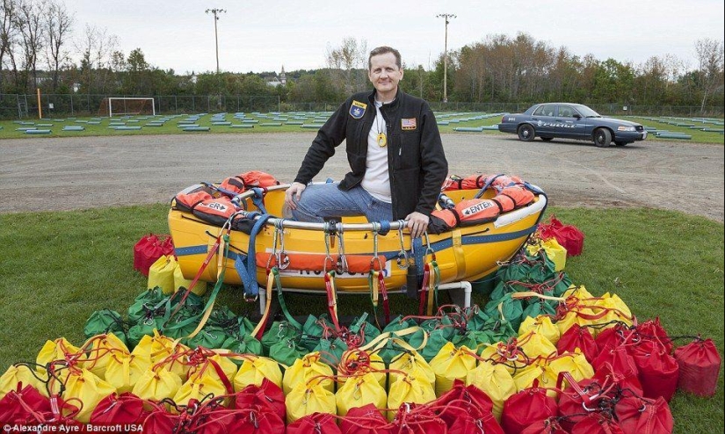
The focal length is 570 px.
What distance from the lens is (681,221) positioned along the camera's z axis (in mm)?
8023

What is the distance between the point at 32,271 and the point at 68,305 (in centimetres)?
121

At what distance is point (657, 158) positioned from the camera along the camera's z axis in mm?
15797

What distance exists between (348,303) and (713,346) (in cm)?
286

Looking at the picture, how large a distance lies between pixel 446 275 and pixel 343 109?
1.68 meters

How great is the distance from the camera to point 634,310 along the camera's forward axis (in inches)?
201

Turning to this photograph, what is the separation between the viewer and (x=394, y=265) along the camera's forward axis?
14.7ft

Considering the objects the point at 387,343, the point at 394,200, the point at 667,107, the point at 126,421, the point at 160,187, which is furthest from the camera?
the point at 667,107

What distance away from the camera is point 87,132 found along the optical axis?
82.9 ft

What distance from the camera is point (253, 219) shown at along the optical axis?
4500 mm

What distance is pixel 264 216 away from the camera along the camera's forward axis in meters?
4.45

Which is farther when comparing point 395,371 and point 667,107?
point 667,107

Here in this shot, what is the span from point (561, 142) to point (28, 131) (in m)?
22.5

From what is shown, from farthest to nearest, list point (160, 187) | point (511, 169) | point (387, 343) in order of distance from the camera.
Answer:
1. point (511, 169)
2. point (160, 187)
3. point (387, 343)

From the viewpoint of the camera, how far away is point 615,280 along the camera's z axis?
5.79 metres

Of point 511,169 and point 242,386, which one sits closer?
point 242,386

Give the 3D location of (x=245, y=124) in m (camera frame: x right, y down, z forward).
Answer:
(-6.43, -5.10, 31.25)

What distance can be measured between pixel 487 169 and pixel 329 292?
982 centimetres

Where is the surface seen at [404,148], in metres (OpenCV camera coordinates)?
(0.34, -0.56, 4.58)

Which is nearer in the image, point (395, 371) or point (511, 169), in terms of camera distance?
point (395, 371)

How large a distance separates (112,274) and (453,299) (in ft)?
11.5

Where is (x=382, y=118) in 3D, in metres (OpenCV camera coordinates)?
(0.17, -0.81, 4.65)

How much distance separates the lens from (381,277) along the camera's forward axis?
14.3 feet
